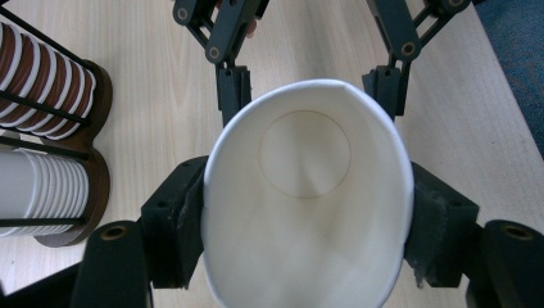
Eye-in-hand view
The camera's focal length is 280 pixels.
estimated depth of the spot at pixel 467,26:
20 cm
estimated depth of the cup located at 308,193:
14 cm
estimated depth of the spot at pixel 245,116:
8 cm
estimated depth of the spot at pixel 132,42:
31 cm
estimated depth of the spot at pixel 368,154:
10 cm
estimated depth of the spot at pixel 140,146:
28 cm
